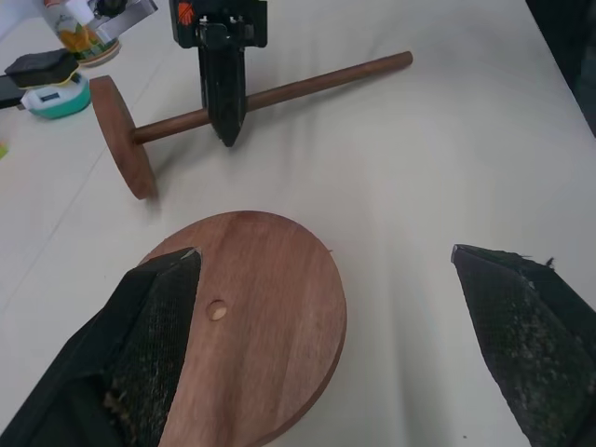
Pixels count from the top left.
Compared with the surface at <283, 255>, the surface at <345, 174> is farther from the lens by 4.4 cm.
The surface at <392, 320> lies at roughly 18.9 cm from the camera.
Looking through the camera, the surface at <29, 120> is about 45.4 cm away.
